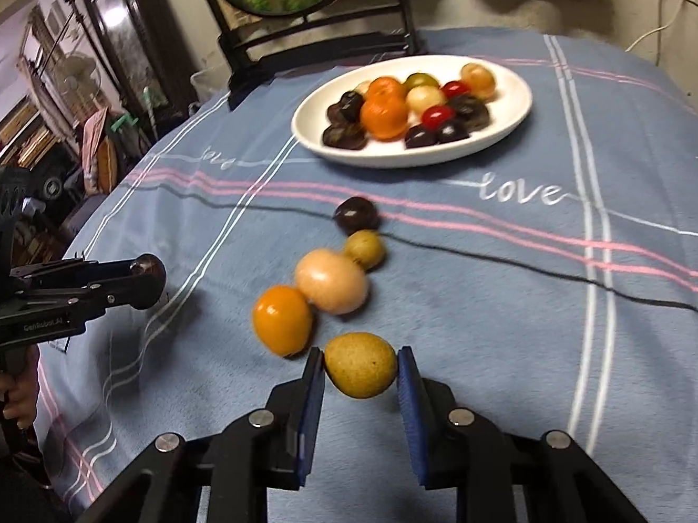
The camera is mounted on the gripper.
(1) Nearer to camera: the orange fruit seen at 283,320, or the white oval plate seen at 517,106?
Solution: The orange fruit
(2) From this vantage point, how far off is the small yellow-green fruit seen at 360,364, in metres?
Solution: 0.11 metres
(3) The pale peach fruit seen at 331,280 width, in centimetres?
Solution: 5 centimetres
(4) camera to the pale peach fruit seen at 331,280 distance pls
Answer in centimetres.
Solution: 18 centimetres
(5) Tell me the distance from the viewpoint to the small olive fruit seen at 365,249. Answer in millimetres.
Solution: 206 millimetres
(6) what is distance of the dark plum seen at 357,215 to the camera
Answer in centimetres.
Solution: 23 centimetres
